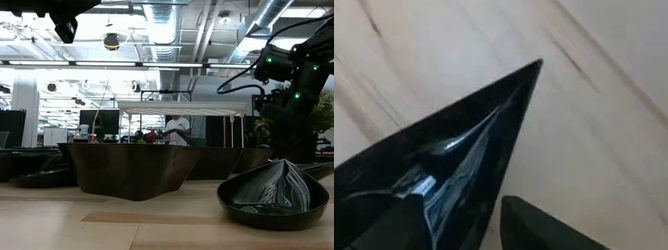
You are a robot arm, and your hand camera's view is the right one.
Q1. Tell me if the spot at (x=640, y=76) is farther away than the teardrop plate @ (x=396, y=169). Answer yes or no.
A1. yes

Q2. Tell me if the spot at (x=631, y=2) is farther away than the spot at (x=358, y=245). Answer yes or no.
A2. yes

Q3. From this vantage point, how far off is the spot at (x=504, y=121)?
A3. 12.3 cm

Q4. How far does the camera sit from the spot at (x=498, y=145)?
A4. 12.2 cm

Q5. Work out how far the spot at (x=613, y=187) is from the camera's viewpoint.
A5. 13.0 cm

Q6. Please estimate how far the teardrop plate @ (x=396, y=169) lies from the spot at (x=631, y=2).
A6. 8.8 cm

